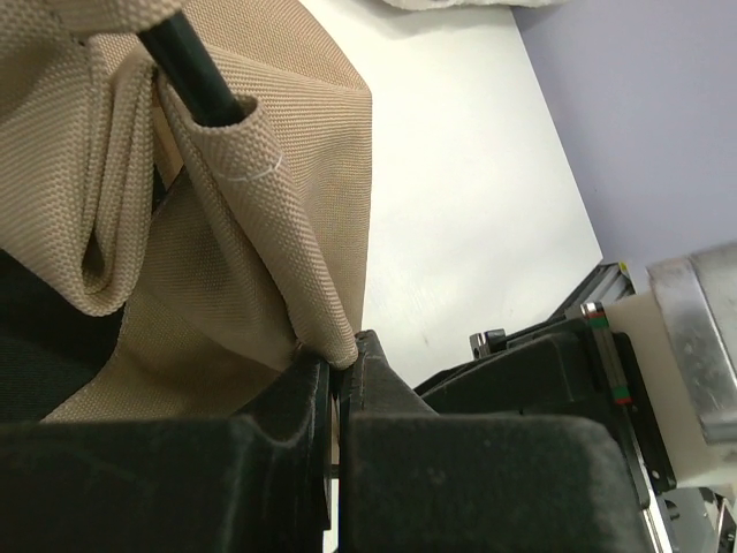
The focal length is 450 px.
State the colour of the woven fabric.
The woven fabric is tan.

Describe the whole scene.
A dark gripper at the bottom of the view is closed on or right beside the edge of a tan woven fabric item, which has a black rod running through a sewn channel. The fabric rests on a white surface, with a pale greyish-purple area beyond it. Black and metallic mechanical parts are visible on the right.

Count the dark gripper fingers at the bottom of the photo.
Two fingers.

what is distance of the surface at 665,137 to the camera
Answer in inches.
23.4 inches.

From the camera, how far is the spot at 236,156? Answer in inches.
3.0 inches.

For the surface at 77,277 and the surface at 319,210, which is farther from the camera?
The surface at 319,210.

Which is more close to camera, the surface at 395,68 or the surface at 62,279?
The surface at 62,279.

